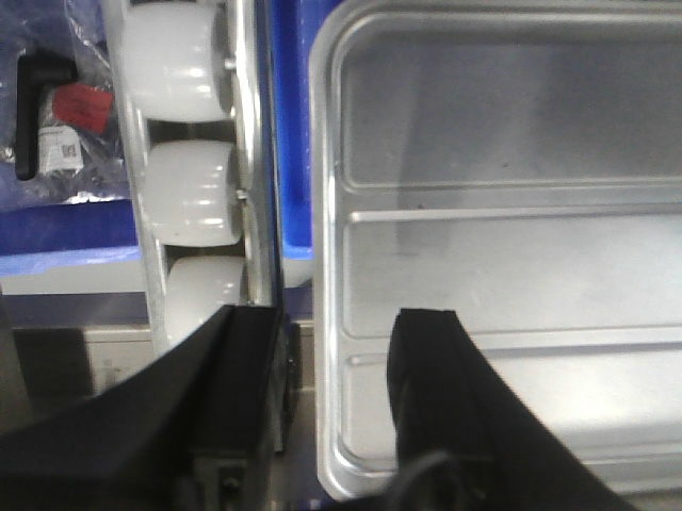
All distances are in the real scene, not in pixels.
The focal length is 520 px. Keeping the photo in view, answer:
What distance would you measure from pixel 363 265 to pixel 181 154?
0.062 m

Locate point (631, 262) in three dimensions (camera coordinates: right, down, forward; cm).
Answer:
(9.1, 0.9, 16.0)

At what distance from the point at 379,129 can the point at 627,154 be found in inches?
2.72

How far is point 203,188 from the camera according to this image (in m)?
0.151

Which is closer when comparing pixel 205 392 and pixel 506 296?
pixel 205 392

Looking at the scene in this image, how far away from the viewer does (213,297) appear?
161 millimetres

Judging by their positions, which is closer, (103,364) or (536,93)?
(536,93)

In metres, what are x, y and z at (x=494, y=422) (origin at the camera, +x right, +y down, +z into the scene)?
(0.025, 0.028, 0.078)

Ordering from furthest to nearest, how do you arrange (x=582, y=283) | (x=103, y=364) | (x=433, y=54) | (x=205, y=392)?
(x=103, y=364), (x=582, y=283), (x=433, y=54), (x=205, y=392)

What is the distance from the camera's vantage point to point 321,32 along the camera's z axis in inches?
4.80

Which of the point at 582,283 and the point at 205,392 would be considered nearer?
the point at 205,392

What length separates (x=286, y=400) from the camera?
180mm

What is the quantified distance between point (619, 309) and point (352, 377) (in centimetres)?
8.6

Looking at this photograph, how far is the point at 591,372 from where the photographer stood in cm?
17.2

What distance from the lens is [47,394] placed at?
20.9cm

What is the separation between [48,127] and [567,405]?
549mm

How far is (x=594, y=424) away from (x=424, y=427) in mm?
126

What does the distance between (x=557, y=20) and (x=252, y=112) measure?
82mm

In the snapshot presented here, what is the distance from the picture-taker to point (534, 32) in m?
0.126

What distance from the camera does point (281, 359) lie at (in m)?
0.114

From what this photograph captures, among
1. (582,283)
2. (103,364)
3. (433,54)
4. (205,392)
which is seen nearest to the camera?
(205,392)

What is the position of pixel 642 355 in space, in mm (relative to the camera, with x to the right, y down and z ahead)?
(101, 40, 172)

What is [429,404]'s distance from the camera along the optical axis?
8.3cm
